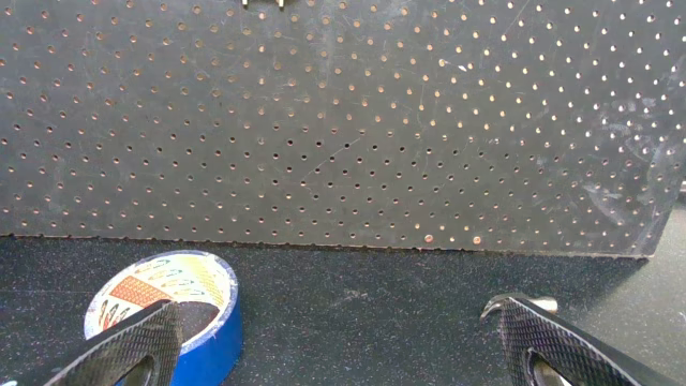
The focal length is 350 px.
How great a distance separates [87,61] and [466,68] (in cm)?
31.6

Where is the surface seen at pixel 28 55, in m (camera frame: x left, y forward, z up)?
(0.250, 0.280, 0.113)

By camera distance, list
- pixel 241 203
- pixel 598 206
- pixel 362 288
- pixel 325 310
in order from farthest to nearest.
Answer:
pixel 598 206 → pixel 241 203 → pixel 362 288 → pixel 325 310

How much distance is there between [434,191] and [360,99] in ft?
0.373

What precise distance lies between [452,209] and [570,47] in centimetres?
17.5

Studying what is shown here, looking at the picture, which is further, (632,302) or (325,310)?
(632,302)

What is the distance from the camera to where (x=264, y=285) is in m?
0.304

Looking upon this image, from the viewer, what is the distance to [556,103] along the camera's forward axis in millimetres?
320

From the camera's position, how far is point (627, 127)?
33.3cm

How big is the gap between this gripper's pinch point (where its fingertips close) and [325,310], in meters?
0.198

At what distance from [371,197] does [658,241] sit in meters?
0.323

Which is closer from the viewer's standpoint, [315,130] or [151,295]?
[151,295]

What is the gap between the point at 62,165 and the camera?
31.2 cm

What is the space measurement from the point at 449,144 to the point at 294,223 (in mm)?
165

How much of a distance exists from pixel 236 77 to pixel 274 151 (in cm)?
7.0

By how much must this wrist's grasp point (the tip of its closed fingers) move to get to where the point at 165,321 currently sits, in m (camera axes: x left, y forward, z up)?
(0.044, -0.012, -0.001)

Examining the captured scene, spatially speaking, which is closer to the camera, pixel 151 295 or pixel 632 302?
pixel 151 295

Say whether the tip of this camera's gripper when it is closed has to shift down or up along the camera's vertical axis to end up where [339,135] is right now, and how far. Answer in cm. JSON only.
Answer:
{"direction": "up", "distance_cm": 8.5}

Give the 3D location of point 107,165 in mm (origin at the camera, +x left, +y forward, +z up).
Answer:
(210, 314, 27)

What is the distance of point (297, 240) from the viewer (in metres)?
0.350

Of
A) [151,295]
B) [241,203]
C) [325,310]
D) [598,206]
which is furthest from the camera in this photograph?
[598,206]

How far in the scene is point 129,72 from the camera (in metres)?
0.288

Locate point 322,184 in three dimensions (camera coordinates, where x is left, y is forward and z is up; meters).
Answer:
(0.018, 0.330, 0.010)

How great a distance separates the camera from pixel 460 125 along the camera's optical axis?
12.58 inches

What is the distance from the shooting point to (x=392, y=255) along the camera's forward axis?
352 millimetres

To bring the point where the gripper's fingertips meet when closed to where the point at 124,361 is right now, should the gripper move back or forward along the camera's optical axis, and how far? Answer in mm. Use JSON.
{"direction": "back", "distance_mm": 28}

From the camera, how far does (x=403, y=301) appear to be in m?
0.302
